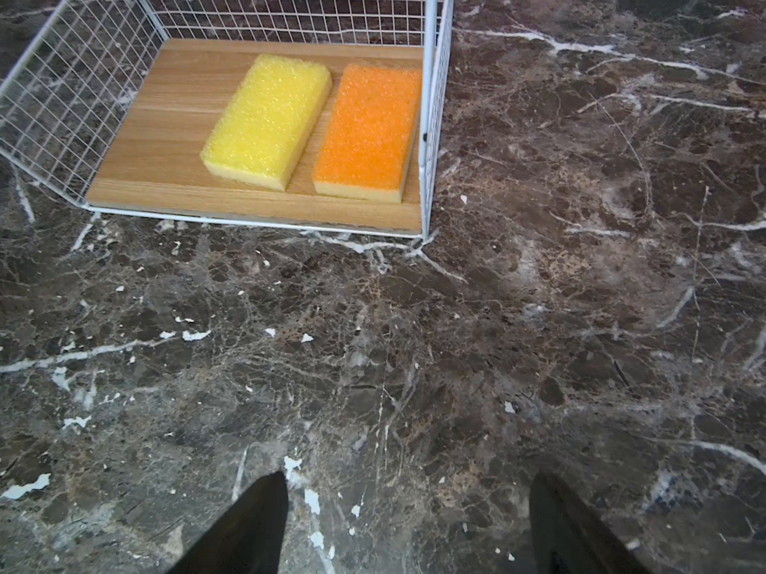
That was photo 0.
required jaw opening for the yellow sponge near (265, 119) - 0.074 m
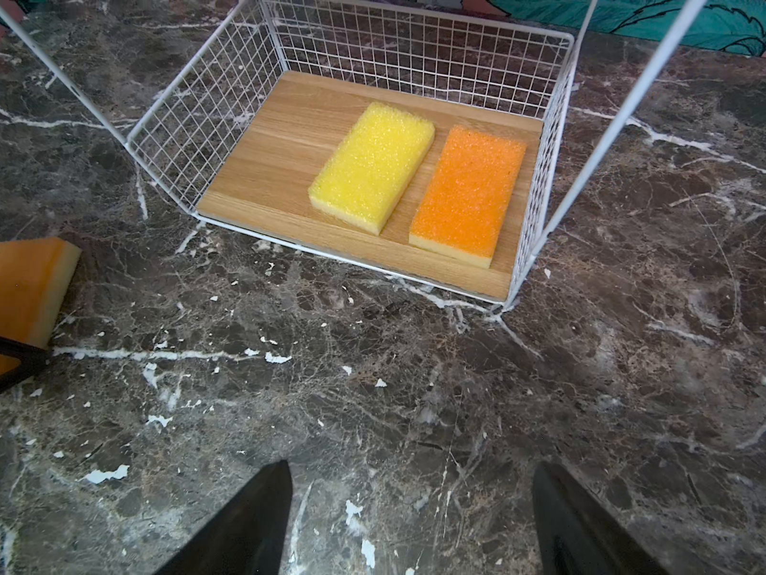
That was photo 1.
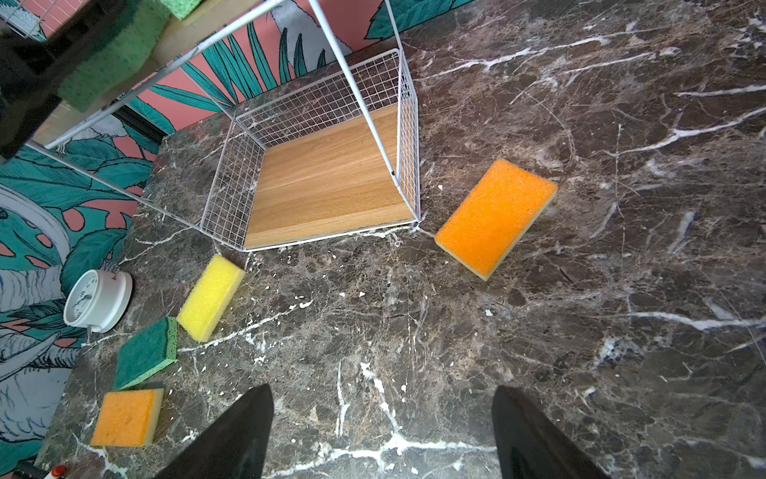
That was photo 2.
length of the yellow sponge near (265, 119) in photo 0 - 0.119 m
